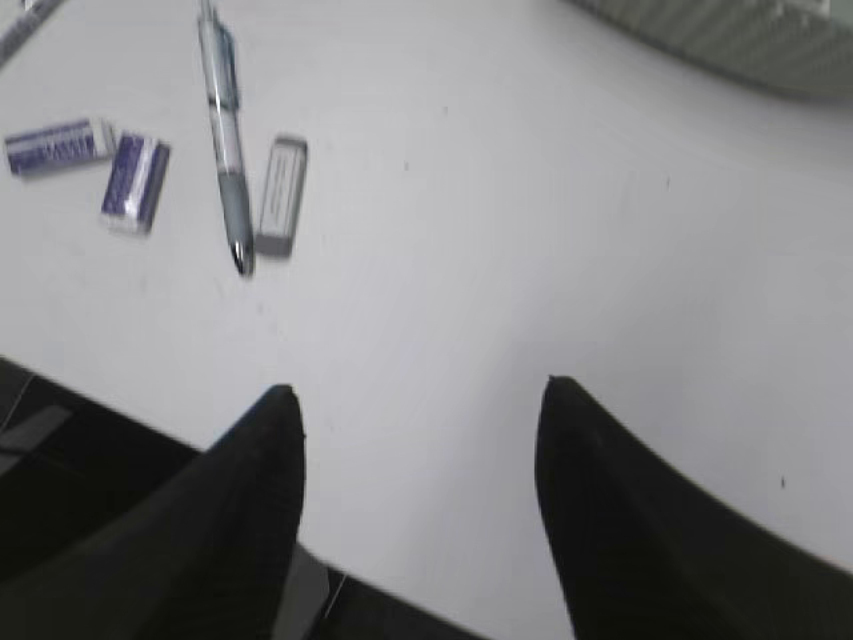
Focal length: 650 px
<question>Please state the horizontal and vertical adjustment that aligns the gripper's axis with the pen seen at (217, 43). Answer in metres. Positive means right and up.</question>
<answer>(-0.095, 0.052)</answer>
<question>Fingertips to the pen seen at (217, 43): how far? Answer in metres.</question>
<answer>0.269</answer>
